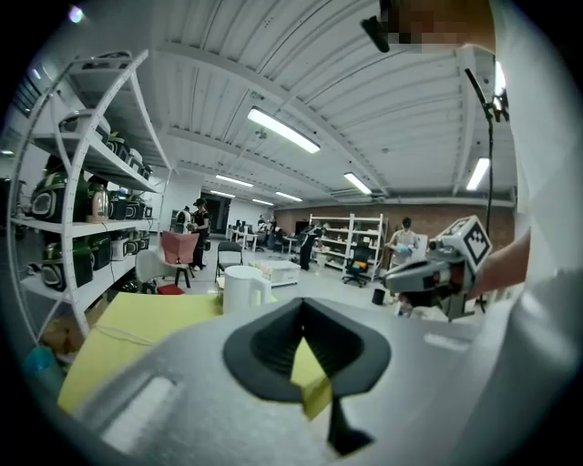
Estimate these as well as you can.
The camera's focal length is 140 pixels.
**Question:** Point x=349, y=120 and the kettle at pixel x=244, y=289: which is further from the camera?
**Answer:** Point x=349, y=120 sits farther back.

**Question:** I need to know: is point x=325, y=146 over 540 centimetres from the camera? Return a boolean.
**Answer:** False

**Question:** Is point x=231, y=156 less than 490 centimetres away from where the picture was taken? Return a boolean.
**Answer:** True

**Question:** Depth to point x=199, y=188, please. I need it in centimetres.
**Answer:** That's 444.7 centimetres.

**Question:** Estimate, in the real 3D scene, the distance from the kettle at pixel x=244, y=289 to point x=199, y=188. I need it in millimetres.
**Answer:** My estimate is 5653 millimetres.

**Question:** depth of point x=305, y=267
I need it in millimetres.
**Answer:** I'd say 4012 millimetres.

